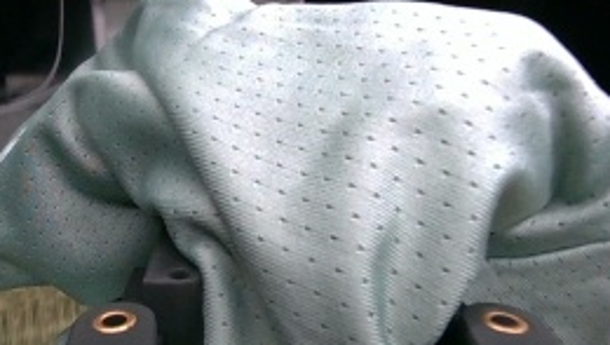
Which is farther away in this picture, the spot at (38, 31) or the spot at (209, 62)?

The farther one is the spot at (38, 31).

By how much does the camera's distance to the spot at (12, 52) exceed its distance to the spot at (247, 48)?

Something like 166.3 centimetres.

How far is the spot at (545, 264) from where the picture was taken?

Roughly 9.1 centimetres from the viewpoint.

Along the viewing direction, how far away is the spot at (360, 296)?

That's 7.1 centimetres.

